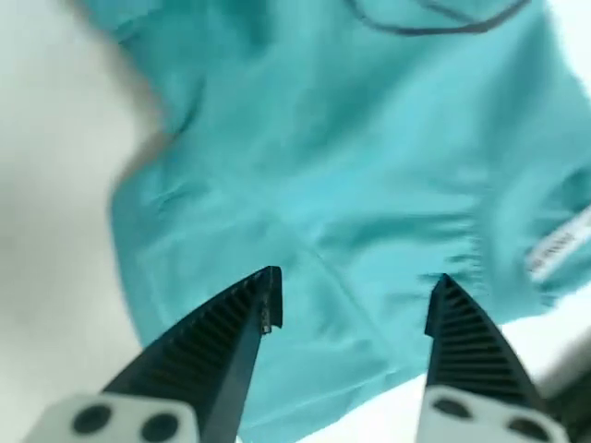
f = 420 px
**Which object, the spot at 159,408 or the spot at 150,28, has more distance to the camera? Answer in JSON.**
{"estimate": "spot at 150,28"}

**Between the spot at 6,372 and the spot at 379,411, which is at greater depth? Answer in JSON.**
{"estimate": "spot at 379,411"}

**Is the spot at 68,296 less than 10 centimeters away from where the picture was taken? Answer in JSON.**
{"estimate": false}

